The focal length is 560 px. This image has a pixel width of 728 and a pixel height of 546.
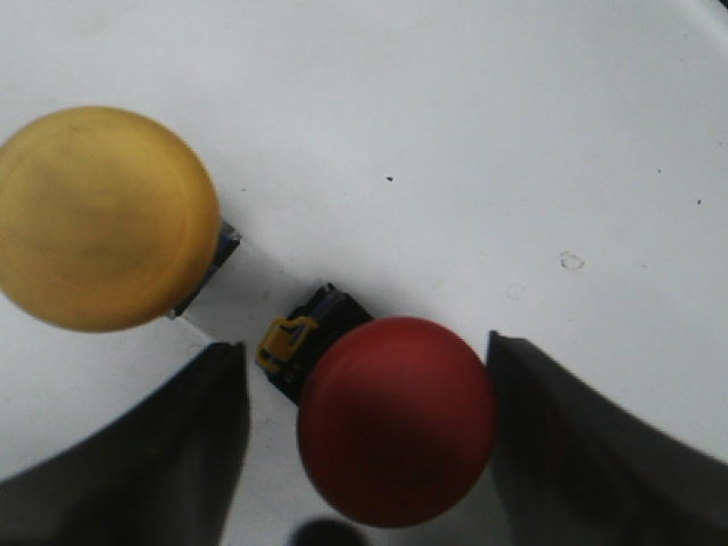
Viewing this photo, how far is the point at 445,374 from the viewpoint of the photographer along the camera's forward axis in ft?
0.345

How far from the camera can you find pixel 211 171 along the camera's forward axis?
17.0cm

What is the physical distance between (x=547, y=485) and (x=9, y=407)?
0.144 meters

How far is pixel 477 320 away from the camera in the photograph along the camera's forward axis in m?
0.188

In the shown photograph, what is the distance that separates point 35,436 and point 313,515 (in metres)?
0.083

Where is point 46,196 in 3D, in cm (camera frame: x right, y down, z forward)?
(-5.2, -0.9, 9.2)

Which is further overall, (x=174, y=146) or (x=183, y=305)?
(x=183, y=305)

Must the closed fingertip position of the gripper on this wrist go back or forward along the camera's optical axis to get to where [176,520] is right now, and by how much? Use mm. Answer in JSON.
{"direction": "back", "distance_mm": 38}

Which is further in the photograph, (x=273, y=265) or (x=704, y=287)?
(x=704, y=287)

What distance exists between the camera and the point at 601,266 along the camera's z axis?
7.83 inches

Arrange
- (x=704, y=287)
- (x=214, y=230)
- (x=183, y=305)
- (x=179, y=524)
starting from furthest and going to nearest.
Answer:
(x=704, y=287), (x=183, y=305), (x=214, y=230), (x=179, y=524)

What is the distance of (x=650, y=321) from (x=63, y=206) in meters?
0.190

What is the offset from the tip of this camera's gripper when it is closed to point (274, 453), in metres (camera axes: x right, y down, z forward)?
(-0.027, 0.029, 0.056)

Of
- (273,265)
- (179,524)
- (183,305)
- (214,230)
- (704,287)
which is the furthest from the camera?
(704,287)

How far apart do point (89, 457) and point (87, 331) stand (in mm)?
30

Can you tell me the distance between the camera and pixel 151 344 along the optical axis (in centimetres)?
16.6

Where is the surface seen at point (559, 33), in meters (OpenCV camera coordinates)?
(0.068, -0.076, 0.198)

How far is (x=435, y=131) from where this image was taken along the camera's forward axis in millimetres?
186

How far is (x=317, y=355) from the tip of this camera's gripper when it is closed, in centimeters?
2.6

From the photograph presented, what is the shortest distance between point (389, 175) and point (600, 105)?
82mm

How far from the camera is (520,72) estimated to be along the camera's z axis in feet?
0.637

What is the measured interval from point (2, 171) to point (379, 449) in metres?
0.079

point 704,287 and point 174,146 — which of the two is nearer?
point 174,146

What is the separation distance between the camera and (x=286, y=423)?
6.82 inches

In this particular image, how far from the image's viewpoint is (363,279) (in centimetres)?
17.9

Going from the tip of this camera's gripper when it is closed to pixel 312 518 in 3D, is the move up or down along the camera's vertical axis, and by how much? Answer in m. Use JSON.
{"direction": "down", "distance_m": 0.050}

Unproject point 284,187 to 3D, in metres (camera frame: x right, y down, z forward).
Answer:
(-0.025, -0.020, 0.175)
